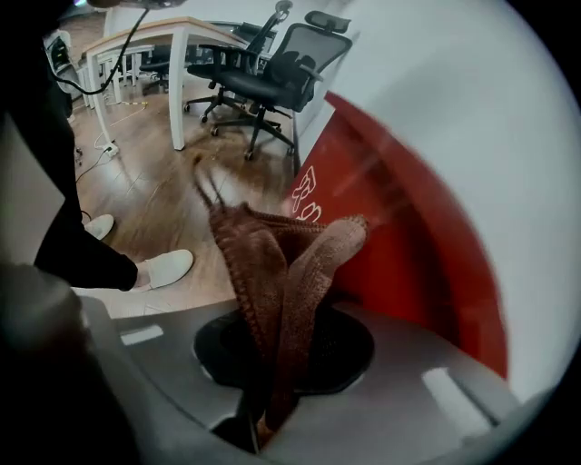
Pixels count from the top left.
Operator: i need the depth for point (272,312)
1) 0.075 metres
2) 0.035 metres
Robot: 1
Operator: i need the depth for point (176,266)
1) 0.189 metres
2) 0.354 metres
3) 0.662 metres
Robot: 2
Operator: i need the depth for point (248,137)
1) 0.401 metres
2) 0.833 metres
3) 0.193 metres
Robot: 2
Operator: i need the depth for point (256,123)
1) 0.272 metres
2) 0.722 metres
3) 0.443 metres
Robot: 2
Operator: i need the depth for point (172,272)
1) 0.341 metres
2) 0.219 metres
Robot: 1
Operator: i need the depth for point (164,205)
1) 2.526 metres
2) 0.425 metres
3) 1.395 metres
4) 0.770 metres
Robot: 2
